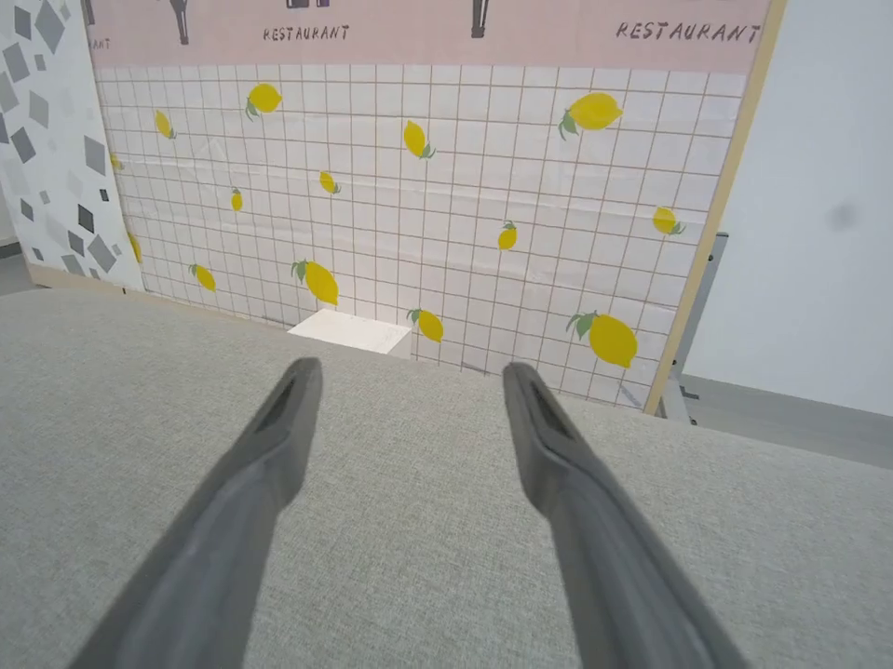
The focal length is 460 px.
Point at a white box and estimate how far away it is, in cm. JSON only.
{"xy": [350, 331], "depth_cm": 94.2}
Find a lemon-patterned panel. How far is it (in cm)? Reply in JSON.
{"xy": [453, 186], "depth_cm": 80.8}
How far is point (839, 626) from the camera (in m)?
0.19
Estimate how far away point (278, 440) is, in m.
0.09
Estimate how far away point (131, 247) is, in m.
1.21
